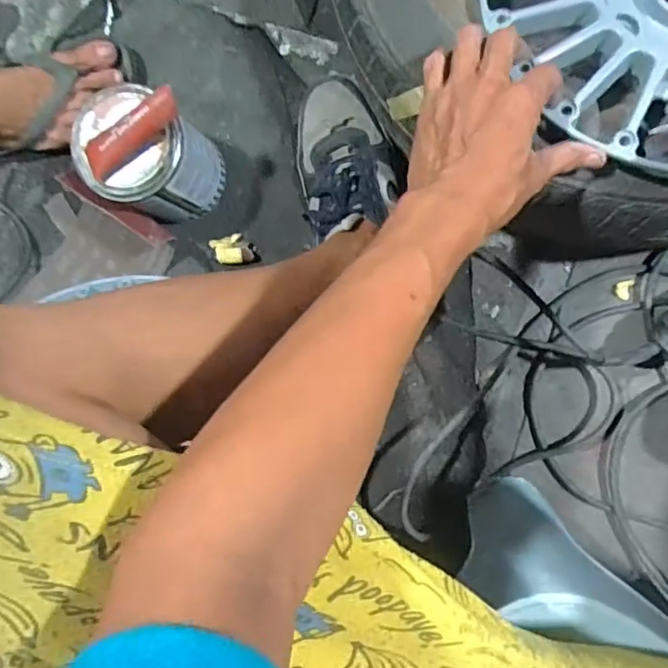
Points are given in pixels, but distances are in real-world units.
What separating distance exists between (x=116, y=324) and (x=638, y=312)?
0.510m

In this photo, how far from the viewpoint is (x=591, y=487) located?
603mm

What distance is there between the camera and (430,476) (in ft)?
2.013

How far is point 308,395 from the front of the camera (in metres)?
0.234

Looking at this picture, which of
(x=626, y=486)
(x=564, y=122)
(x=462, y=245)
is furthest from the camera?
(x=626, y=486)

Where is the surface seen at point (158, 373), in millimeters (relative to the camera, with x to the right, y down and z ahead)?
(-94, 21, 308)

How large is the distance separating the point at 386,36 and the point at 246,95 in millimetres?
236

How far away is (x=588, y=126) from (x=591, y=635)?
0.370 metres

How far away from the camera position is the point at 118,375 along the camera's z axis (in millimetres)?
287

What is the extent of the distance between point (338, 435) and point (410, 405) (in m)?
0.384

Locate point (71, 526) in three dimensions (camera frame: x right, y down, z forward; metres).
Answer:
(-0.104, 0.077, 0.229)

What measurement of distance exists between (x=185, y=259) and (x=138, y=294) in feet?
1.037

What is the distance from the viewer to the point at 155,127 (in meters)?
0.493

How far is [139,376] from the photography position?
0.297 meters

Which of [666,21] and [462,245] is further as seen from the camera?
[666,21]

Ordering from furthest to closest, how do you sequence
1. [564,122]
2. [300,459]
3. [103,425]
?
[564,122], [103,425], [300,459]

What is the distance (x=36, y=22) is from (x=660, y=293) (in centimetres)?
74.5

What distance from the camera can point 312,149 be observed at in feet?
1.889

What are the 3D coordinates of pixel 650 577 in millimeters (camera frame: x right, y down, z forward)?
(322, 248, 585)

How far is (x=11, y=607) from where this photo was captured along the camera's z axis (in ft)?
0.682

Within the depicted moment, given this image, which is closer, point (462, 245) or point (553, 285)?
point (462, 245)

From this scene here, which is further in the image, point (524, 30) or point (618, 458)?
point (618, 458)

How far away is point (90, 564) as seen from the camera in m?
0.231
